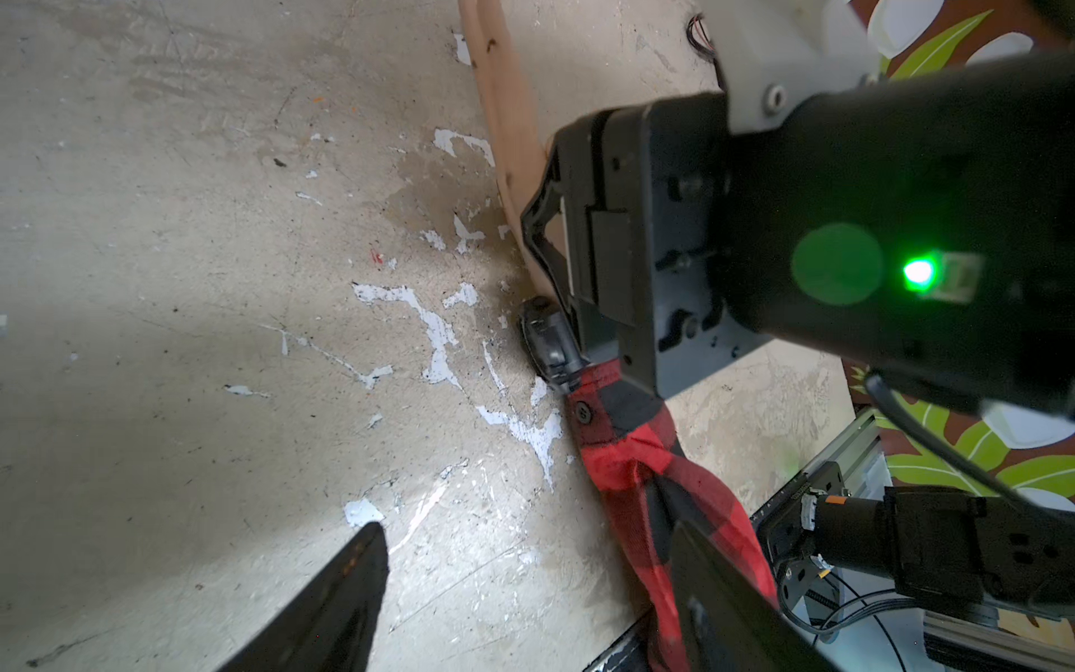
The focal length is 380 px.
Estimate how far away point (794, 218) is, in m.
0.080
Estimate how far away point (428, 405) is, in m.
0.201
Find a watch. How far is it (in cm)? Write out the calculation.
Location: (547, 343)
Edge pixels: (529, 299), (567, 381)
Size in the image = √((567 − 529)² + (381 − 299)²) = 90 px
Actual size ≈ 5.3 cm
Depth = focal length × actual size ÷ size in the image = 380 × 5.3 ÷ 90 = 22.4 cm
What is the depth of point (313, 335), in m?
0.177
